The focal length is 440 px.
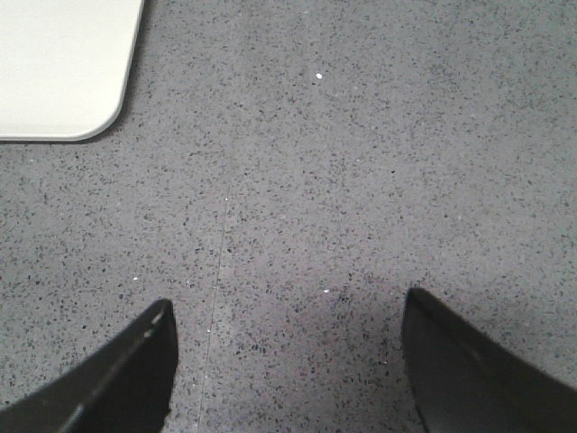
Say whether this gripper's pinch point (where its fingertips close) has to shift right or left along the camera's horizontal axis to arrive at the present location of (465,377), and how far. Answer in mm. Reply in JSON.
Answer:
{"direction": "right", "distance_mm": 31}

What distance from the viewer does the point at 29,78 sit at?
373 mm

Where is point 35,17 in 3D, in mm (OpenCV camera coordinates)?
(-233, -172, 405)

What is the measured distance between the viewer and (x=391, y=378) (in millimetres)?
260

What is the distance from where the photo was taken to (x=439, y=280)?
28.4cm

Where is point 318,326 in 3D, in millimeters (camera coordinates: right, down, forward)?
(17, 74, 275)

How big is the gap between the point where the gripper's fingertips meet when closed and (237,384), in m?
0.166

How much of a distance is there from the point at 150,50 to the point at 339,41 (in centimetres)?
16.2

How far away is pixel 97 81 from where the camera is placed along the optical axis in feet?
1.206

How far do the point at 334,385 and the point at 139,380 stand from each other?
0.193 metres

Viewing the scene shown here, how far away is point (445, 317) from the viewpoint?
9.7cm

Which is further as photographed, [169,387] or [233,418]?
[233,418]

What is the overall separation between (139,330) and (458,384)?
6.6 centimetres

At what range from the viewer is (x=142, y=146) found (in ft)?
1.115

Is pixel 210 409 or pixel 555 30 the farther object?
pixel 555 30

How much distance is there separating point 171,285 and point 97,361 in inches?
8.35

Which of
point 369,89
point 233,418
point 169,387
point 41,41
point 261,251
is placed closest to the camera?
point 169,387

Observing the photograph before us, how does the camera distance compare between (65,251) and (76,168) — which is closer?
(65,251)

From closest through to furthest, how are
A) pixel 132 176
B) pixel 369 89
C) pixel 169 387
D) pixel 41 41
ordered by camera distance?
pixel 169 387 → pixel 132 176 → pixel 369 89 → pixel 41 41

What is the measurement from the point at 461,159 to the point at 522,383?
270 mm

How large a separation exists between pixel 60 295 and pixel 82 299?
0.60 inches

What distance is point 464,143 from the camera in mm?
326

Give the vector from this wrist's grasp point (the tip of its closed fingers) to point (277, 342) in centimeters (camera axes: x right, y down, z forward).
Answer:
(-1.0, 5.1, 15.5)

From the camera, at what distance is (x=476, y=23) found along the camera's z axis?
37.7 cm

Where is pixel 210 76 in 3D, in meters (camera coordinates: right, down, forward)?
(-0.067, -0.108, 0.367)

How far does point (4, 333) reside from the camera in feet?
0.928

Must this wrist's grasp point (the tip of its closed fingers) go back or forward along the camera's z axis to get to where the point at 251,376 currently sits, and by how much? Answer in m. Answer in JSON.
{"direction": "forward", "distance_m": 0.147}
